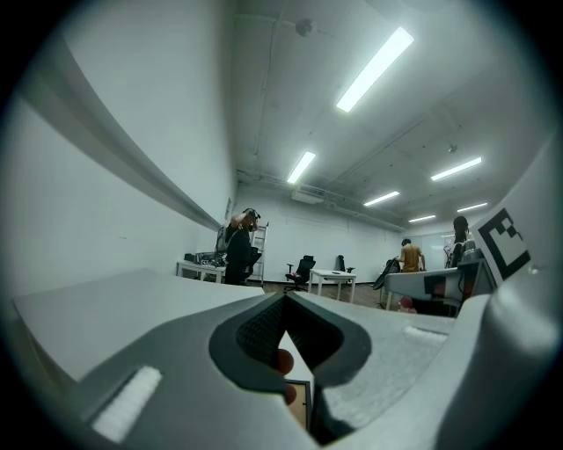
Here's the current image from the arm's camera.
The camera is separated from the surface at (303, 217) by 14.3 ft.
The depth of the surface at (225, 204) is 9.3 ft.
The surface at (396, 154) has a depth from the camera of 7.2 ft.
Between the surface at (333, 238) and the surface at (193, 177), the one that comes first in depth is the surface at (193, 177).
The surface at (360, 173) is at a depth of 10.4 ft.
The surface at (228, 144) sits 6.8 ft from the camera.
